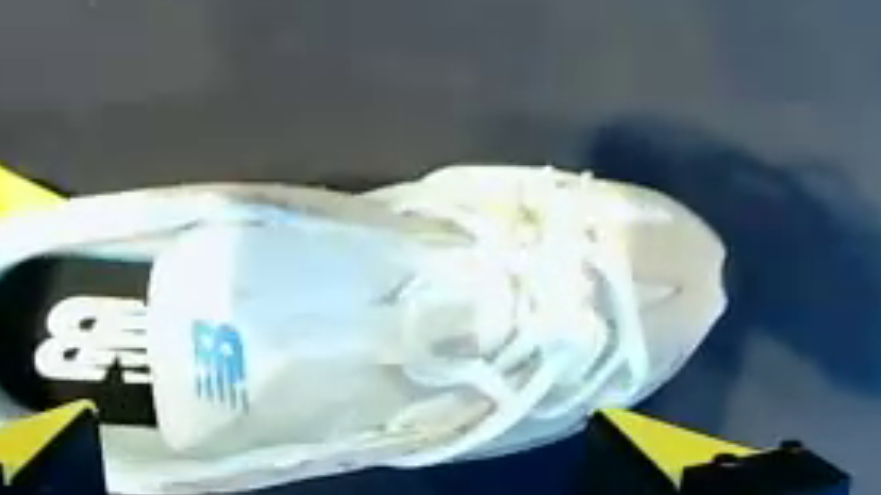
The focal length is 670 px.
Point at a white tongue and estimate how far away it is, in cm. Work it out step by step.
Location: (276, 327)
Edges: (148, 337), (403, 332)
Apparent size = √((403 - 148)² + (337 - 332)²) = 255 px
Actual size ≈ 6.9 cm
Depth = focal length × actual size / apparent size = 670 × 6.9 / 255 = 18.1 cm
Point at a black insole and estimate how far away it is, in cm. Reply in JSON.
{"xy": [62, 320], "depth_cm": 20.9}
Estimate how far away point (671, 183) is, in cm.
28.0
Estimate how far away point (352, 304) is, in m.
0.18
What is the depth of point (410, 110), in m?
0.27
